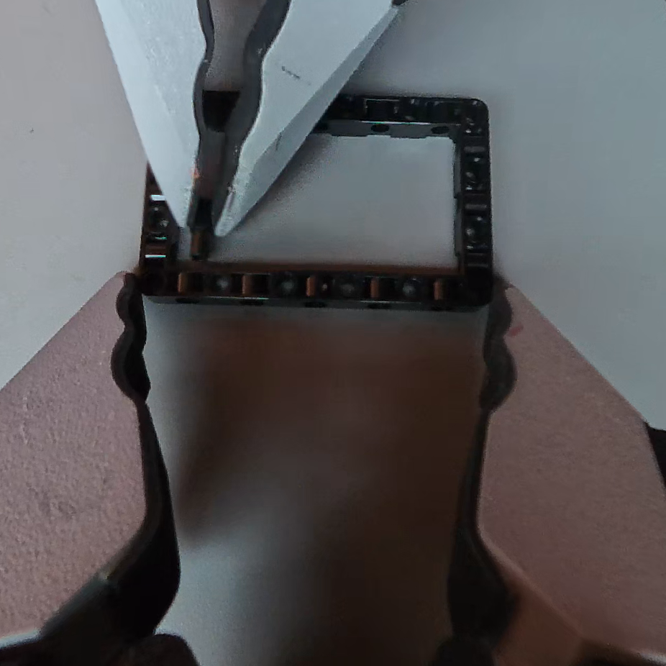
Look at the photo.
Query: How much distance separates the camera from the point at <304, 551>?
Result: 14 centimetres.
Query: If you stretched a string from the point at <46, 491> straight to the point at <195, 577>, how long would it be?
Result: 7 centimetres.
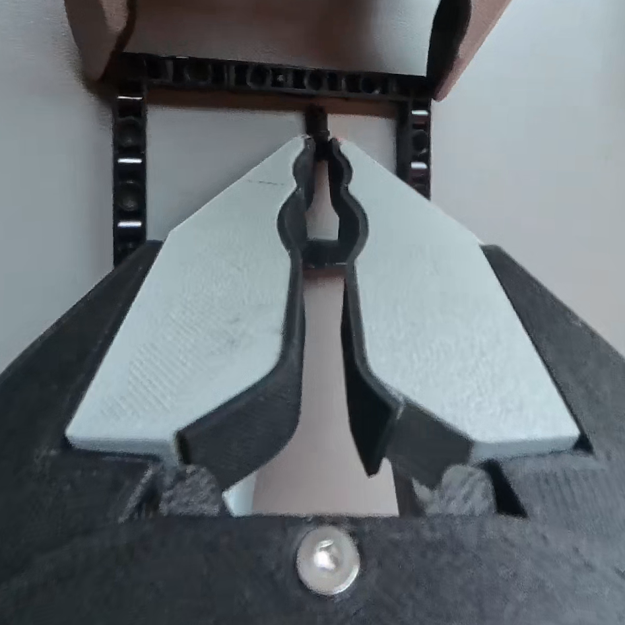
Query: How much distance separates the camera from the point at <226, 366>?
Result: 8 centimetres.
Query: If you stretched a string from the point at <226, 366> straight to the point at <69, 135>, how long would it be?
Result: 9 centimetres.
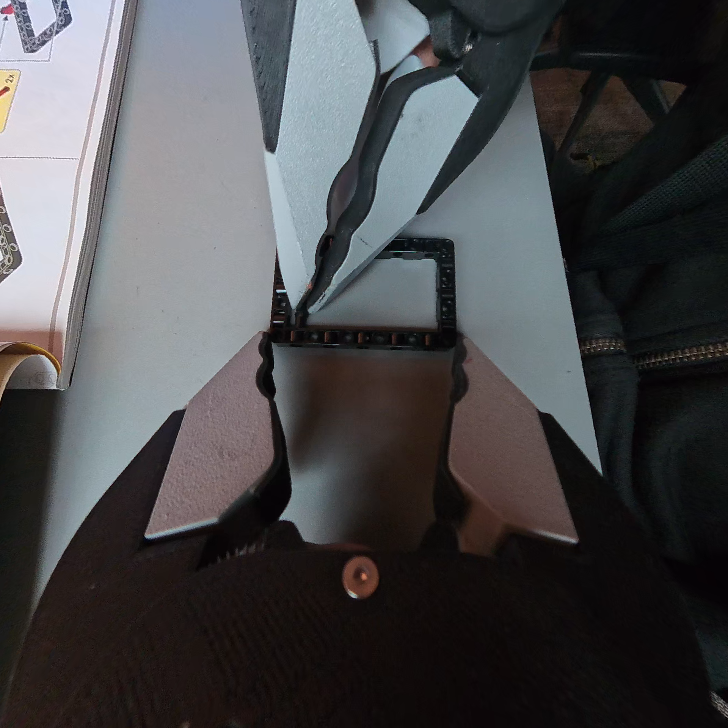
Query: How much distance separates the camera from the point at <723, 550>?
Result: 13 centimetres.
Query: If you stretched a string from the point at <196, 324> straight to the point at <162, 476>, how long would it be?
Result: 10 centimetres.
